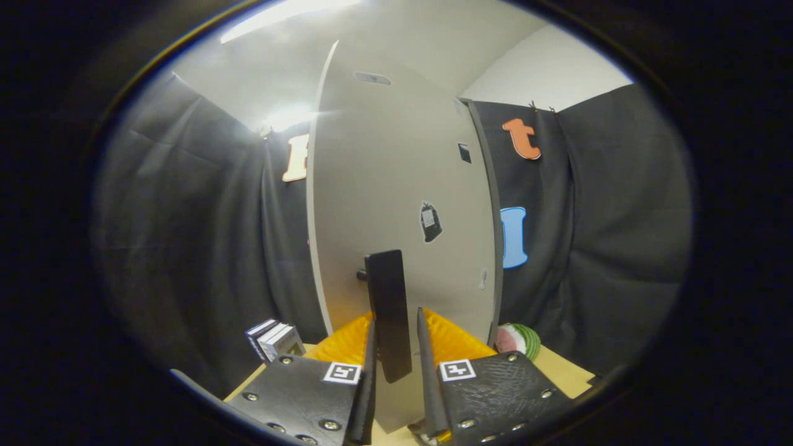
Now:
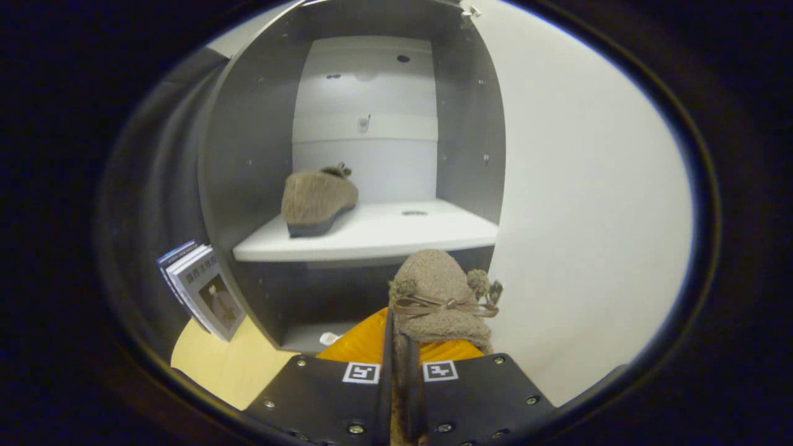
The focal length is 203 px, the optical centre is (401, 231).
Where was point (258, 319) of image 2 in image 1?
hidden
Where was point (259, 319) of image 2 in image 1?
hidden
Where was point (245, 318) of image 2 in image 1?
hidden
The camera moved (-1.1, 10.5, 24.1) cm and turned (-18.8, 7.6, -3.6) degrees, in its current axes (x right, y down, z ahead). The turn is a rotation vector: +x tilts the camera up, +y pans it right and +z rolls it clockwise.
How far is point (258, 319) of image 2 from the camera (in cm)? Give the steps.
Same point in image 1: hidden, so can't triangulate
Depth ~ 20.2 cm
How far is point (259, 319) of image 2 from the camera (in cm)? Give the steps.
Same point in image 1: hidden, so can't triangulate
Depth ~ 20.4 cm
